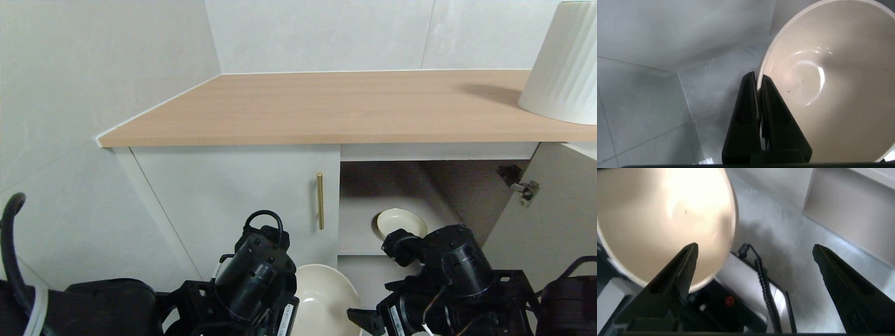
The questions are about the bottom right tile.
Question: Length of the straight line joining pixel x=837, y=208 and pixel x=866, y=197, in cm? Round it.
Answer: Straight line: 8 cm.

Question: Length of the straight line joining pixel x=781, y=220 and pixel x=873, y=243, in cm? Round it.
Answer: Straight line: 33 cm.

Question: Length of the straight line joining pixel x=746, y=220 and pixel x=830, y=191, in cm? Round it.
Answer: Straight line: 35 cm.

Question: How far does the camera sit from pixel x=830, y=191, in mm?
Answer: Approximately 507 mm.

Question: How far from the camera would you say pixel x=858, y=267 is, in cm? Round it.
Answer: 58 cm or so.

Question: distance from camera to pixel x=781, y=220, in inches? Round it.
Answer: It's roughly 26 in from the lens.

